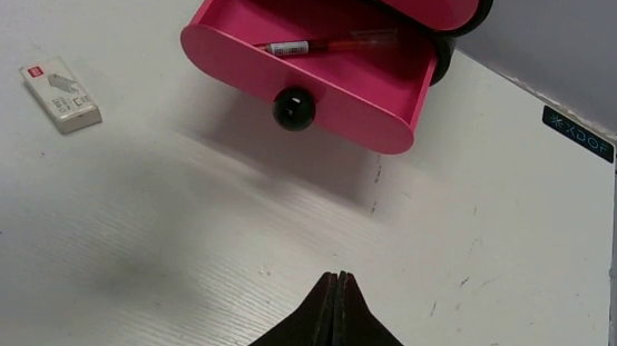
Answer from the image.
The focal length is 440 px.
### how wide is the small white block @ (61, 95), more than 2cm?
yes

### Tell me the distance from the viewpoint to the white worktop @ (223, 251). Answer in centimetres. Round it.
34cm

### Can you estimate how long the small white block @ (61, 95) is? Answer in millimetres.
57mm

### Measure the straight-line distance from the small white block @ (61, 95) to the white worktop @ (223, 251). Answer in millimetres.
170mm

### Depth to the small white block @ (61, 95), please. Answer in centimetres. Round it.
33cm

